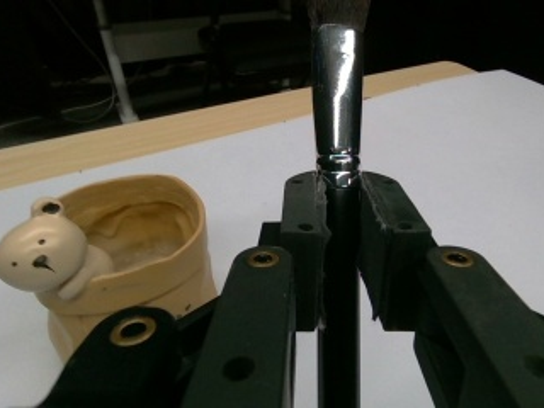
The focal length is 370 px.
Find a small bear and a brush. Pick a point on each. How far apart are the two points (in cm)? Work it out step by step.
Small bear: pixel (43, 259), depth ≈ 12.3 cm
Brush: pixel (337, 17), depth ≈ 9.2 cm
Gap across the image ≈ 11.7 cm
Depth gap = 12.3 - 9.2 = 3.1 cm
Straight-line distance = √(gap across the image² + depth gap²) = √(11.7² + 3.1²) = 12.1 cm
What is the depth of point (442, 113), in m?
0.440
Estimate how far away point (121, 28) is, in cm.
139.8
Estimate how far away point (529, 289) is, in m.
0.250
